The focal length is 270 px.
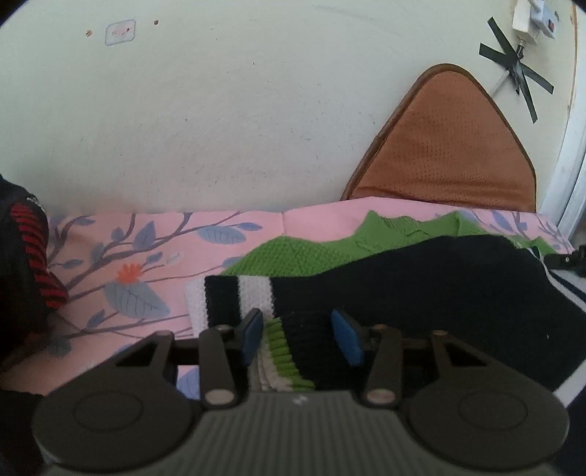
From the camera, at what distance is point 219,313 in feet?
0.50

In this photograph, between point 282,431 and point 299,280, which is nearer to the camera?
point 282,431

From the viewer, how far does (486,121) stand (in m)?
0.27

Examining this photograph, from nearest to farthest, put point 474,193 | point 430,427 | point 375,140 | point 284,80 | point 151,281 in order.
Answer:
point 430,427 < point 151,281 < point 284,80 < point 375,140 < point 474,193

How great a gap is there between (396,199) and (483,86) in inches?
8.43

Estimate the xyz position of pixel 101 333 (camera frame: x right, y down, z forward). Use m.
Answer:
(-0.137, 0.056, 0.145)

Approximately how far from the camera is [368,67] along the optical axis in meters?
0.23

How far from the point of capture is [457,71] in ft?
0.77

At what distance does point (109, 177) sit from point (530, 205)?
26.19 inches

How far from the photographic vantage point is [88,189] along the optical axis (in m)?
0.24

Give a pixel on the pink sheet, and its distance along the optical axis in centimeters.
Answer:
(154, 249), 22.8 centimeters

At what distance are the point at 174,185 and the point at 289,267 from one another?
168 millimetres

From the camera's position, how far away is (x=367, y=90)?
247mm

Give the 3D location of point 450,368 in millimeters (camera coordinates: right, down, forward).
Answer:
(44, 34, 66)

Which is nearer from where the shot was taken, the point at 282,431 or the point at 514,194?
the point at 282,431

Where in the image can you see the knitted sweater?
(421, 278)

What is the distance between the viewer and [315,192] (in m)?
0.31

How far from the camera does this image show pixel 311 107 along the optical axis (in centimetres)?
25.0

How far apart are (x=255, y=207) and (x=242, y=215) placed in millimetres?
28
